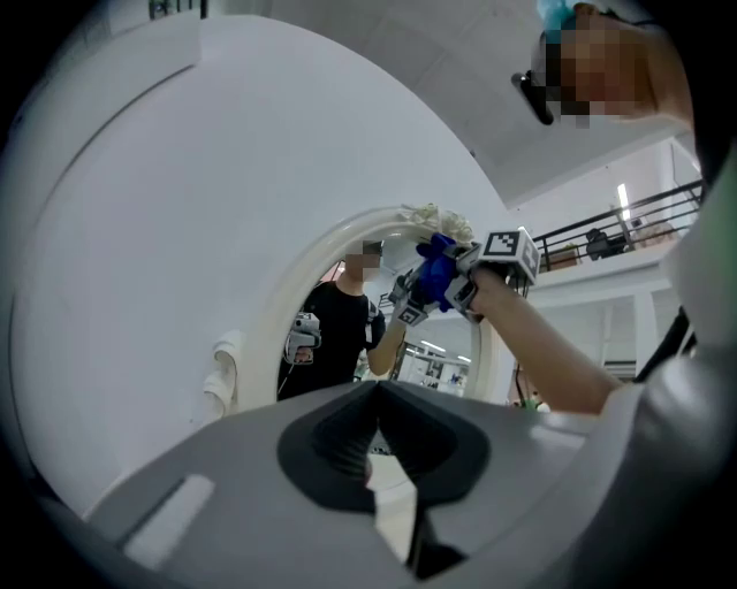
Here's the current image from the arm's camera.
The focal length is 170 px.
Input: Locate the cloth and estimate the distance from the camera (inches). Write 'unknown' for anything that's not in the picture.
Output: x=434, y=274, 13.7 inches
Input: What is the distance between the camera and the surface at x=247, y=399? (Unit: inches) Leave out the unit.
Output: 7.0
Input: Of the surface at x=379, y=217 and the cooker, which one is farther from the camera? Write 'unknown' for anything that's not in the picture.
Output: unknown
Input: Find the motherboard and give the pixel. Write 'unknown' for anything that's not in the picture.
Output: unknown
